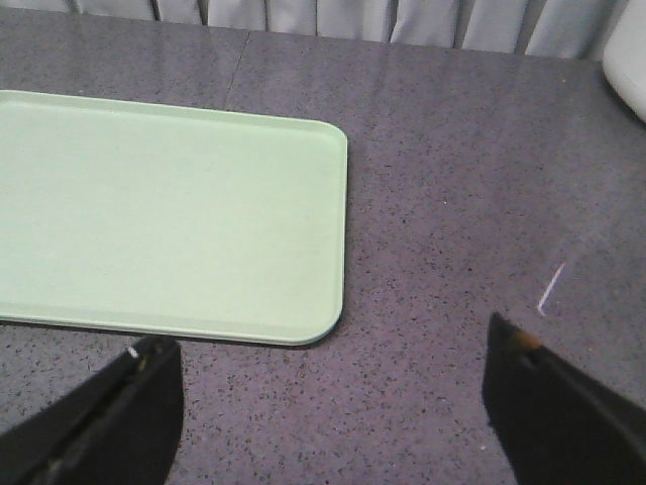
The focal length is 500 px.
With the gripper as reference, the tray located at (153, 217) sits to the left.
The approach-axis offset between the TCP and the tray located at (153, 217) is 28 cm.
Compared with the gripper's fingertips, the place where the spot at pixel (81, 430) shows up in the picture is lower.
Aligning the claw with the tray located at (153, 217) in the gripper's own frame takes 14 cm left and 6 cm down.
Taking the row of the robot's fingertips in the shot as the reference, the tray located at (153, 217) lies above it.
